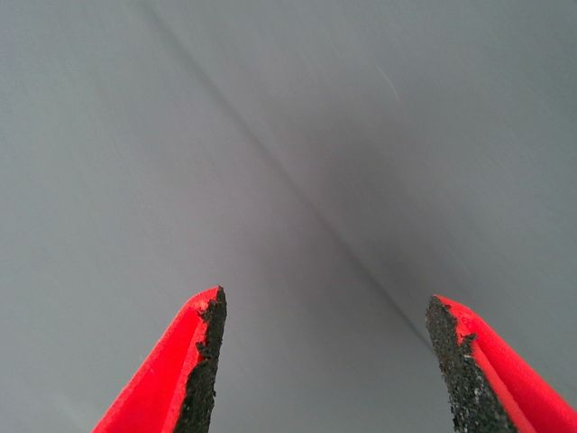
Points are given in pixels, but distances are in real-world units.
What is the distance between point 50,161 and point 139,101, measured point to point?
6.2cm

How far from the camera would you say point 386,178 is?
18.7cm

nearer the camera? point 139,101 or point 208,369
point 208,369

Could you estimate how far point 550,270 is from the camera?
19.1cm

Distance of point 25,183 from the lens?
19.8cm

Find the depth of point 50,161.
19.5cm

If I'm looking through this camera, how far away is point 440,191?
18.7cm

